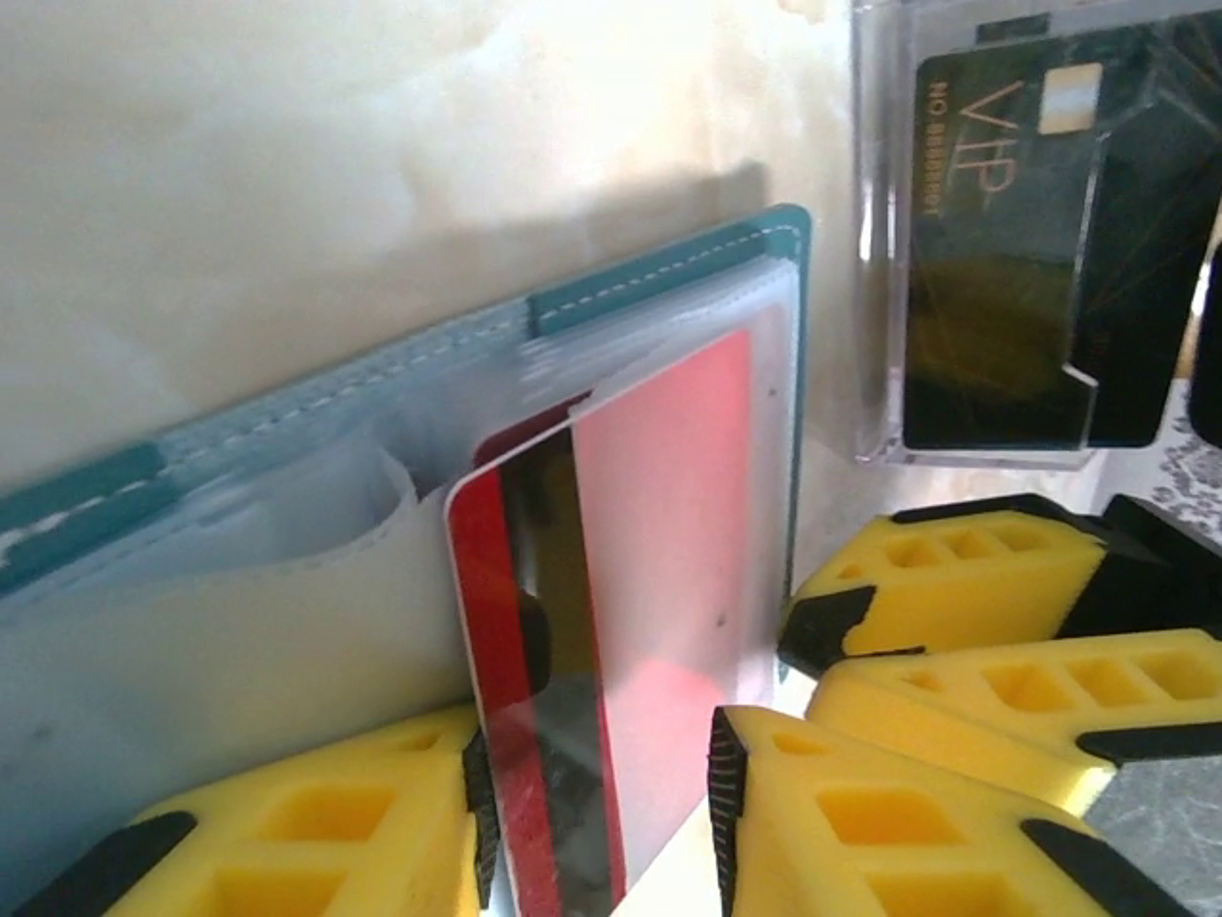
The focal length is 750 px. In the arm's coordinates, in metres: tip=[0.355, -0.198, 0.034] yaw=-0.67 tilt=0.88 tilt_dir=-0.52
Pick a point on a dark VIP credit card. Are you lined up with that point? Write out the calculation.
Dark VIP credit card: at (1066, 153)
Going straight down, the gripper lands at: (584, 727)
Error right in the picture ≈ 0.111 m
Error up in the picture ≈ 0.073 m
Picture right, in the arm's axes = (cos(yaw), sin(yaw)) = (cos(-0.67), sin(-0.67)) = (0.784, -0.621)
Picture up, in the arm's axes = (-sin(yaw), cos(yaw)) = (0.621, 0.784)
Move = error right · picture right + error up · picture up = 0.111 · (0.784, -0.621) + 0.073 · (0.621, 0.784) = (0.132, -0.012) m
New position = tip + move = (0.355, -0.198) + (0.132, -0.012) = (0.487, -0.210) m
Length of the move = √(0.132² + (-0.012)²) = 0.133 m
Lined up (within 0.02 m)? 0.133 ≥ 0.02, so no
